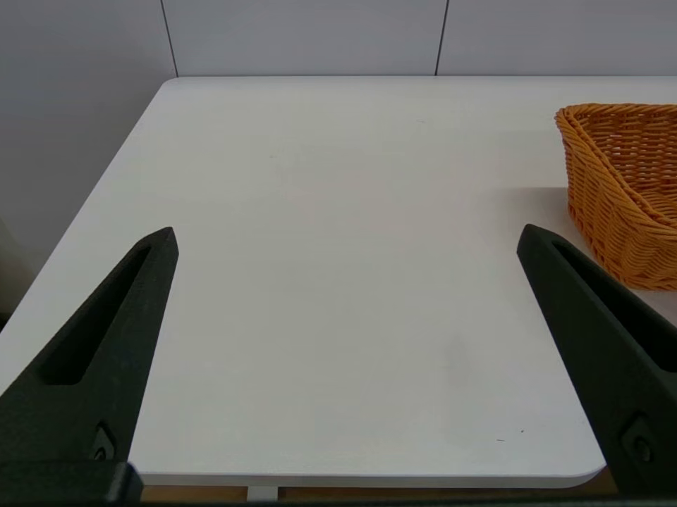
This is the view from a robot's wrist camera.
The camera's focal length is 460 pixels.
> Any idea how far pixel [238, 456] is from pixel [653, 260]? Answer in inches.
12.7 in
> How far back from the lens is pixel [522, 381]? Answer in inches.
12.3 in
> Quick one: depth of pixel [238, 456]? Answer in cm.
26.7 cm
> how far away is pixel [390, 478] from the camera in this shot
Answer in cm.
26.4 cm
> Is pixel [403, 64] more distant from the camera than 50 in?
no
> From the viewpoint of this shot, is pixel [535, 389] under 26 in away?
yes
